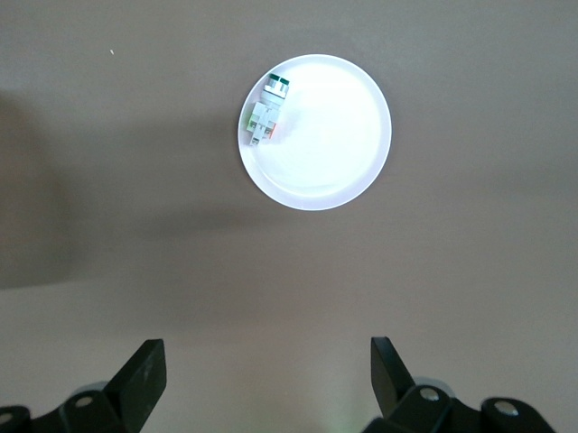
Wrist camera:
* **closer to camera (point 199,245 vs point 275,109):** Point 275,109
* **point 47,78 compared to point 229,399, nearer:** Point 47,78
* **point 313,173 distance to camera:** 0.448 m
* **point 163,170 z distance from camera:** 0.442 m
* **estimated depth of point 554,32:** 0.403 m
